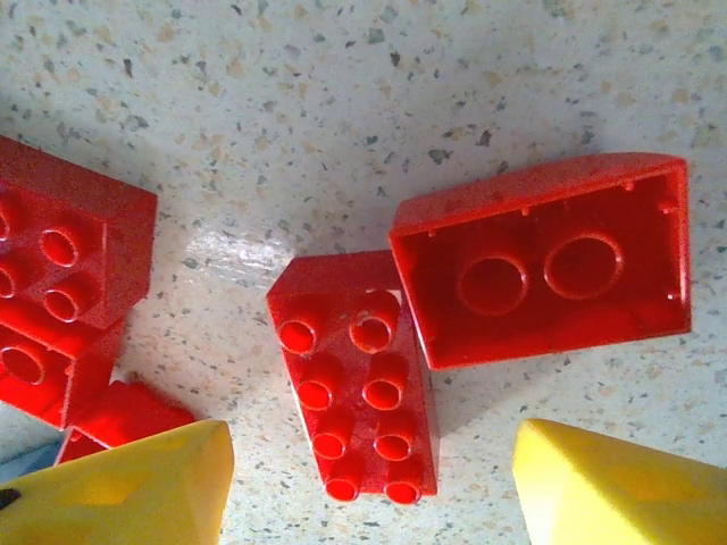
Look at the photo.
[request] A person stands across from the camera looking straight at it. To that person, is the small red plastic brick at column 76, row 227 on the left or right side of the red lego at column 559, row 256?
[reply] right
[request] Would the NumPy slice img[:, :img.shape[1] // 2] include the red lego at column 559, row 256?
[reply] no
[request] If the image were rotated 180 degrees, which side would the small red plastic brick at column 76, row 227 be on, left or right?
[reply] right
